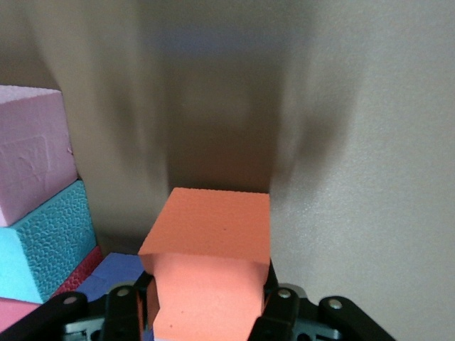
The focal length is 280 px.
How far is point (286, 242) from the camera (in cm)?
18.2
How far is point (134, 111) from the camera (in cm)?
16.6
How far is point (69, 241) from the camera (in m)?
0.19
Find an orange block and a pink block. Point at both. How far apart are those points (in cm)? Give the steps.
Orange block: pixel (204, 250), depth ≈ 12.0 cm
Pink block: pixel (37, 160), depth ≈ 16.0 cm
Gap across the image ≈ 11.0 cm
Depth gap = 16.0 − 12.0 = 4.0 cm
Straight-line distance = √(gap across the image² + depth gap²) = √(11.0² + 4.0²) = 11.7 cm
